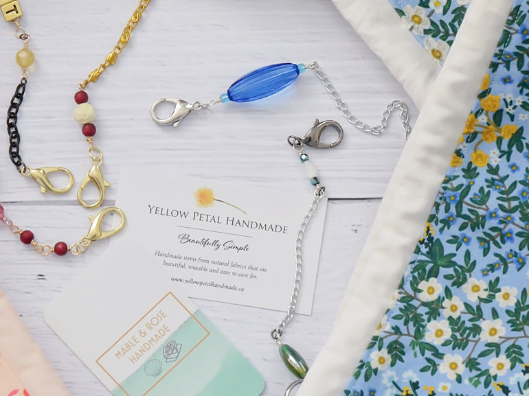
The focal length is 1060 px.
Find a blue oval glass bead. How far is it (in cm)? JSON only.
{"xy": [263, 82], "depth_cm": 45.2}
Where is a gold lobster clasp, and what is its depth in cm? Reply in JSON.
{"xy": [46, 181], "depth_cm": 45.5}
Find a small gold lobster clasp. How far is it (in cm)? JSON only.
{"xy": [95, 180], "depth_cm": 45.4}
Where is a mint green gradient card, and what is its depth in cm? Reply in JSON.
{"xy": [154, 349], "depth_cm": 44.8}
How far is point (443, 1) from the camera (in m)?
0.439
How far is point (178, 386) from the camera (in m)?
0.447
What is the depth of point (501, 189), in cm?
41.6
